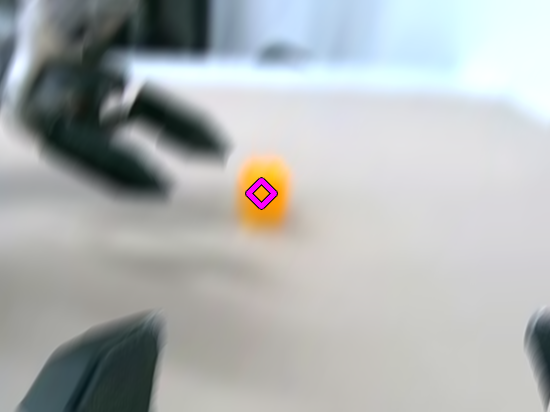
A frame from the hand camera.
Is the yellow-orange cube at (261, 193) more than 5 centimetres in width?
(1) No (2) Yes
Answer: 1
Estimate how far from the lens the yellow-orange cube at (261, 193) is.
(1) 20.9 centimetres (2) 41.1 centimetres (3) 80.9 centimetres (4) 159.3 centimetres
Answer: 2
